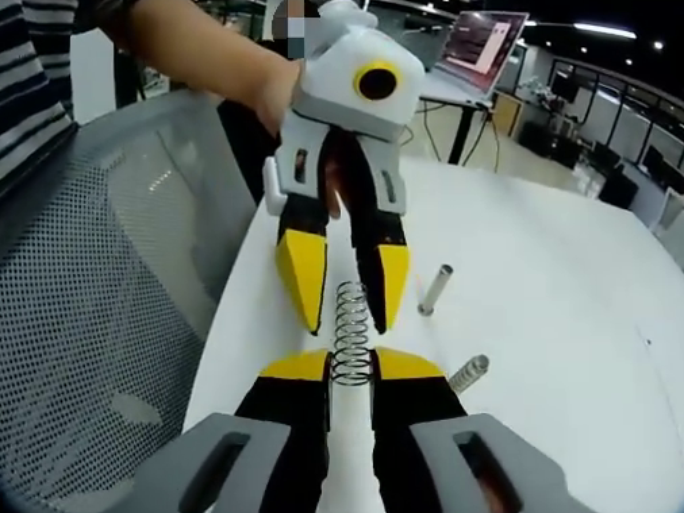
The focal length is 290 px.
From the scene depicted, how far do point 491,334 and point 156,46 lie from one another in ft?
1.510

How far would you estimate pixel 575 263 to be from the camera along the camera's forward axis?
1.189 ft

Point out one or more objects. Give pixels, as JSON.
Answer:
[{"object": "spring", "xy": [354, 320]}]

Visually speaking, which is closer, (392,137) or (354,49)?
(354,49)

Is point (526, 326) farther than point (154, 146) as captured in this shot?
Yes

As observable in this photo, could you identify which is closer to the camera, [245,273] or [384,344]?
[384,344]

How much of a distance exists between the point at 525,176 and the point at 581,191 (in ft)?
4.346

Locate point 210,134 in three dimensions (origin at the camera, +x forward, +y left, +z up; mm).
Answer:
(282, 152, 137)

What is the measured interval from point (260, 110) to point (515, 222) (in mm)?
435

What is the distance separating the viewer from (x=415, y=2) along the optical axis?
12.224 feet

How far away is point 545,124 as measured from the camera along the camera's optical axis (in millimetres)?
3601

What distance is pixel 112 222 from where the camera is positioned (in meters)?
0.171

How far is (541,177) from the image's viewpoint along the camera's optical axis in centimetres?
301.2

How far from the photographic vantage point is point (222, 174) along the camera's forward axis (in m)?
0.307

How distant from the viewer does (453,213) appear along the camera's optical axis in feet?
1.368

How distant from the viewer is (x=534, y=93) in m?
3.591

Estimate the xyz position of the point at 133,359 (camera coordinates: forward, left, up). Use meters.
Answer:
(0.168, 0.160, -0.085)

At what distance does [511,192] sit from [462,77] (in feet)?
1.028
